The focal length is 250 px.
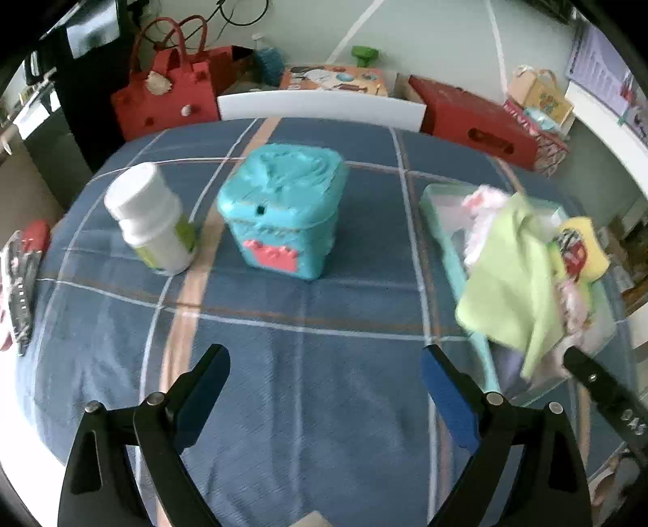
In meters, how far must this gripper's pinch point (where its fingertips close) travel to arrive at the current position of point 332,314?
0.072

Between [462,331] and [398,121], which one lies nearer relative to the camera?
[462,331]

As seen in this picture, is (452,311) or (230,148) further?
(230,148)

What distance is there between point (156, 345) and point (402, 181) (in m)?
0.330

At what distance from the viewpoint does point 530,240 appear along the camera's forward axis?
165 millimetres

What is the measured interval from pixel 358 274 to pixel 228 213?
123 mm

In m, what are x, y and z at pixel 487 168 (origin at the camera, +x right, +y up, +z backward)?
(0.295, 0.198, -0.343)

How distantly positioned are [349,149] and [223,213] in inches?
9.65

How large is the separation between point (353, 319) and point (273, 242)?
88mm

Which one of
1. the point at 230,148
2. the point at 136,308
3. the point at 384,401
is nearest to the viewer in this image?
the point at 384,401

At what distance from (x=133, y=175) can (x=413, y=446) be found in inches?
11.99

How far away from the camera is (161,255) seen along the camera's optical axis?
18.7cm

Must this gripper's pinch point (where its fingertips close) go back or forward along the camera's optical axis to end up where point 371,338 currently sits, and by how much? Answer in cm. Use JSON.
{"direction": "forward", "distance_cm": 6.2}

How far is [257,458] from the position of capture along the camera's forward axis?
0.466 ft

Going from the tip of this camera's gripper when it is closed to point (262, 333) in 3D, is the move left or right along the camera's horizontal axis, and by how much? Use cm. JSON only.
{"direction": "left", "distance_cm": 4.8}

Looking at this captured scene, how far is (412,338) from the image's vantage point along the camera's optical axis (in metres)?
0.193

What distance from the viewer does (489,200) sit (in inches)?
8.66

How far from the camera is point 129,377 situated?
0.160 meters

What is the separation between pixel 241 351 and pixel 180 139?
1.293 feet

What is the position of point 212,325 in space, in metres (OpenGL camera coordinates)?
(-0.093, -0.040, -0.193)

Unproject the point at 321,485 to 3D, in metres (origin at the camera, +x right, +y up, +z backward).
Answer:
(-0.001, -0.148, -0.133)

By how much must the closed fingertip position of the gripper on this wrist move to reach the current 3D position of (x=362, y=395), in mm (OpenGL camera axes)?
(30, -52, -39)

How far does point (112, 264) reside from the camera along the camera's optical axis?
0.215 meters

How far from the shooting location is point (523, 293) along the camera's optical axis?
16.3cm

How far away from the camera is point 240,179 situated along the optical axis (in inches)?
6.27

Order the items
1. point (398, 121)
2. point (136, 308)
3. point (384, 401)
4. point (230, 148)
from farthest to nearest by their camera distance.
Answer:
point (398, 121)
point (230, 148)
point (136, 308)
point (384, 401)

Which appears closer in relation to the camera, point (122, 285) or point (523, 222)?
point (523, 222)
